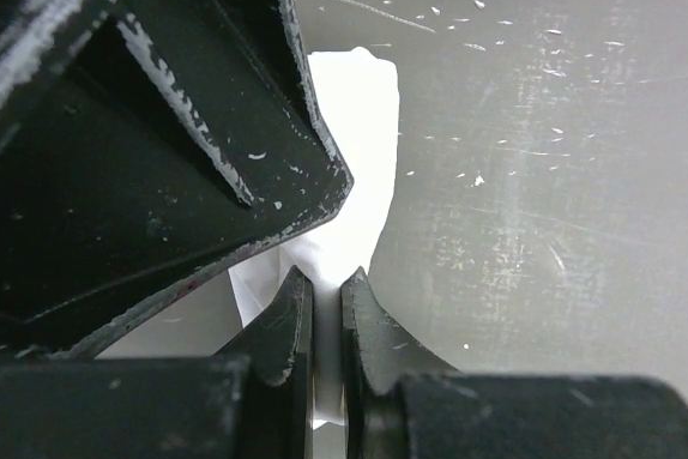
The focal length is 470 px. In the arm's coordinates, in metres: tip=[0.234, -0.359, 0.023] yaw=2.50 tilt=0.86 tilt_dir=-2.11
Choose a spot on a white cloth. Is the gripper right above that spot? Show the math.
White cloth: at (346, 240)
Spot straight below the gripper: (334, 273)
Offset right in the picture: about 0.008 m
Offset up in the picture: about 0.013 m
Picture right, in the arm's axes = (cos(yaw), sin(yaw)) = (cos(2.50), sin(2.50)) = (-0.801, 0.598)
Picture up, in the arm's axes = (-sin(yaw), cos(yaw)) = (-0.598, -0.801)
Move = offset right * picture right + offset up * picture up = 0.008 * (-0.801, 0.598) + 0.013 * (-0.598, -0.801) = (-0.014, -0.006) m
Goal = tip + move = (0.234, -0.359) + (-0.014, -0.006) = (0.220, -0.365) m
Distance to move = sqrt((-0.014)^2 + (-0.006)^2) = 0.015 m
Lined up (within 0.02 m)? 0.015 < 0.02, so yes
